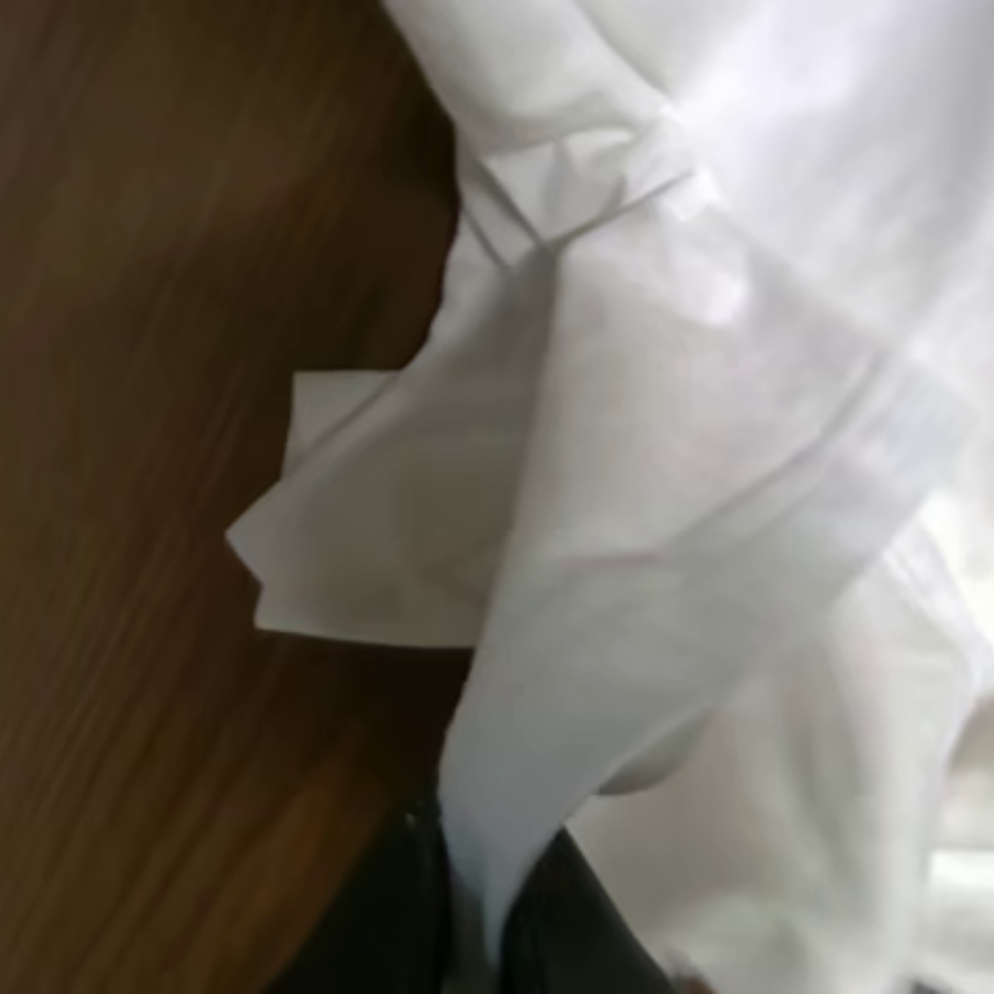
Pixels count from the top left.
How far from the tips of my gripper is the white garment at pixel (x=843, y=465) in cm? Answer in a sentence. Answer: The straight-line distance between the gripper tips and the white garment at pixel (x=843, y=465) is 13.9 cm.
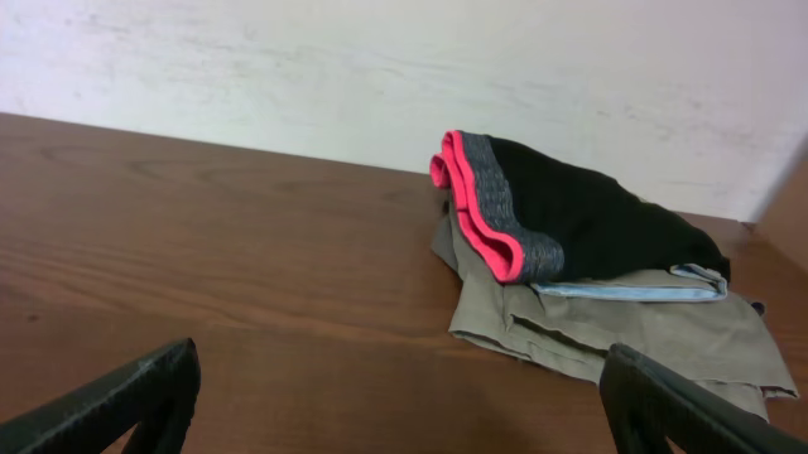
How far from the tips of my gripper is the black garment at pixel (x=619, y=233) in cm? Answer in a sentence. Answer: The straight-line distance between the gripper tips and the black garment is 34.7 cm.
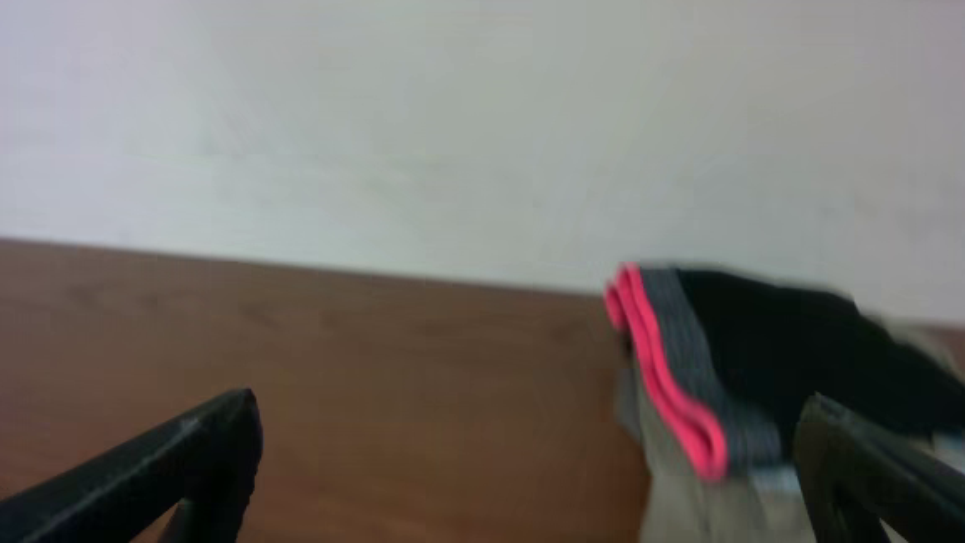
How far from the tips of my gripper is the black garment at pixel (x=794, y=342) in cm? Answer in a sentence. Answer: The straight-line distance between the gripper tips and the black garment at pixel (x=794, y=342) is 39.9 cm.
